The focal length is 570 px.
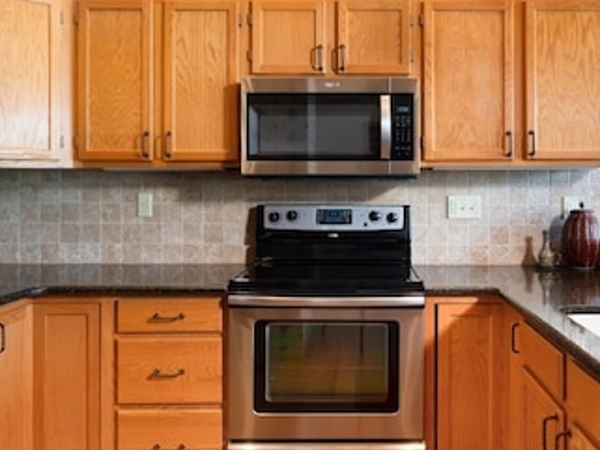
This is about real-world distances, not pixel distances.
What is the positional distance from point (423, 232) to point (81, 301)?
150 cm

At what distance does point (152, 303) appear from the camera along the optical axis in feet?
7.63

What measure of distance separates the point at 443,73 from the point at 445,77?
0.02 m

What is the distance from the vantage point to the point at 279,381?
227cm

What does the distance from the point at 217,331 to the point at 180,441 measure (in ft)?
1.47

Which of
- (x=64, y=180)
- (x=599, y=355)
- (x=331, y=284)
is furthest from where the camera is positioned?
(x=64, y=180)

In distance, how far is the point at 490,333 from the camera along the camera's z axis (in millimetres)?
2210

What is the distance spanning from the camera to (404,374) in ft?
7.20

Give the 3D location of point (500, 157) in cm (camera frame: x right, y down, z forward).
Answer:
(86, -29, 238)

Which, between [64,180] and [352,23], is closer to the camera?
[352,23]

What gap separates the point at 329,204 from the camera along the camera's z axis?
2.73 meters

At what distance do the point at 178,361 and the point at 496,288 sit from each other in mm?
1256

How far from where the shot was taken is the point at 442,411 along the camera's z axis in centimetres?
224

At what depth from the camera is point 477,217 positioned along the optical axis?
2.70m

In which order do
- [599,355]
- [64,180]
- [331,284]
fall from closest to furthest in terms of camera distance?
[599,355], [331,284], [64,180]

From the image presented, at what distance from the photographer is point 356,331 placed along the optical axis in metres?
2.22

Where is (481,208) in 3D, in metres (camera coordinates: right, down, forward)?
(0.88, -0.08, 2.69)

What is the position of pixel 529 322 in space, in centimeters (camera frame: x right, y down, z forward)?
(71, 30, 171)

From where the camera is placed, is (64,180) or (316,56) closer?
(316,56)

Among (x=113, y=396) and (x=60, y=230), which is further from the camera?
(x=60, y=230)

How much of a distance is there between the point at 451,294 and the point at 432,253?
55cm

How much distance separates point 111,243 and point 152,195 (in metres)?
0.31

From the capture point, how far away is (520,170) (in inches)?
105
